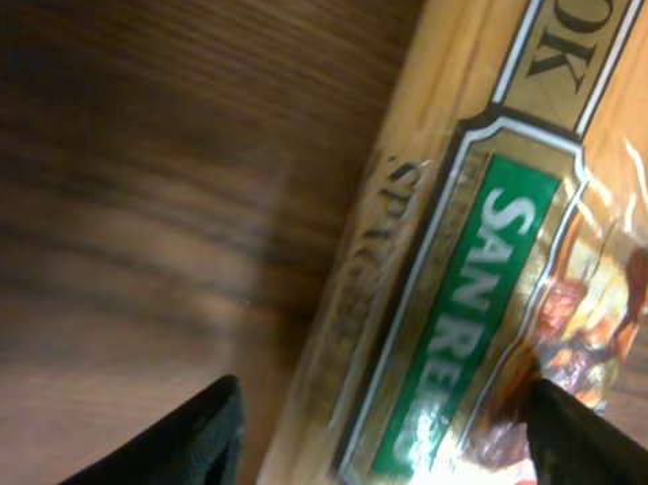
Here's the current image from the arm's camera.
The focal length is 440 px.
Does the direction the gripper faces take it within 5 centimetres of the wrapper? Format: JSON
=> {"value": false}
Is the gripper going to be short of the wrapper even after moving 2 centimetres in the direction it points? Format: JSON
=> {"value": false}
